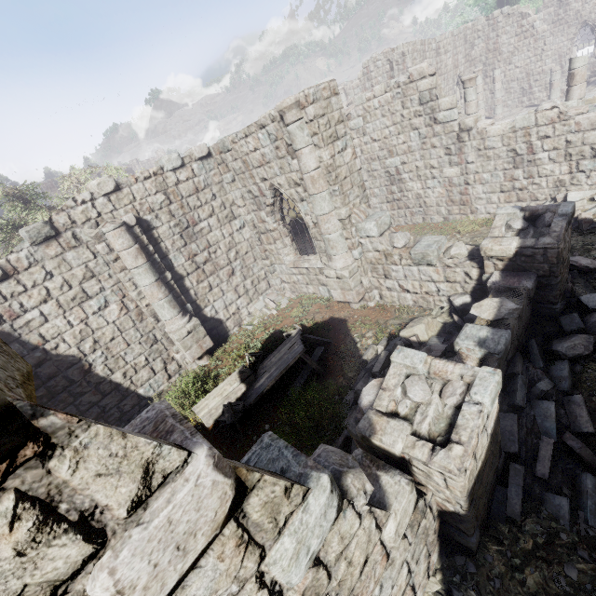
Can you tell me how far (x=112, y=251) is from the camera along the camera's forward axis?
349 inches

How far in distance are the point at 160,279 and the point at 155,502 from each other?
9416mm

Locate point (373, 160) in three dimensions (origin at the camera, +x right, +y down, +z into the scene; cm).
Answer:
(367, -664, 1440)

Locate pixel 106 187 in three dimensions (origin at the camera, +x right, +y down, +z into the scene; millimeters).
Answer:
(-5634, -3249, 8773)

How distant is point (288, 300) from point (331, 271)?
12.2 feet

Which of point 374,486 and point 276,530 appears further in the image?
point 374,486

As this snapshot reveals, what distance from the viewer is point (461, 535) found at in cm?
386

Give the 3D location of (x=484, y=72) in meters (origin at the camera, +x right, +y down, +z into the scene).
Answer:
(15.53, -18.78, 24.78)

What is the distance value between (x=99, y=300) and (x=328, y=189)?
24.9 ft

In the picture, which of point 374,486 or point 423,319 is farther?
point 423,319

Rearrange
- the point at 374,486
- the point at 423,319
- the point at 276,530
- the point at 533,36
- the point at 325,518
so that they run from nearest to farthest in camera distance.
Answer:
the point at 276,530, the point at 325,518, the point at 374,486, the point at 423,319, the point at 533,36

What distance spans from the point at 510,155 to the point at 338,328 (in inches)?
347

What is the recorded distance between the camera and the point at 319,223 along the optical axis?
899cm

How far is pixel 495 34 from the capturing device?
2317 centimetres

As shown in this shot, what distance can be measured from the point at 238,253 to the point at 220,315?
8.51ft

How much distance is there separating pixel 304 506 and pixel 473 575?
3779mm

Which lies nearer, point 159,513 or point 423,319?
point 159,513

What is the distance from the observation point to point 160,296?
9.64 m

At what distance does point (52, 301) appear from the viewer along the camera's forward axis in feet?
27.1

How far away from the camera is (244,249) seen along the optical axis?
12.3 m

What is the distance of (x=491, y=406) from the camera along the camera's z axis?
11.4ft

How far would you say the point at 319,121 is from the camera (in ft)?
24.8

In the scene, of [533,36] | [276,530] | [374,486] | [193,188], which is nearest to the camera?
[276,530]
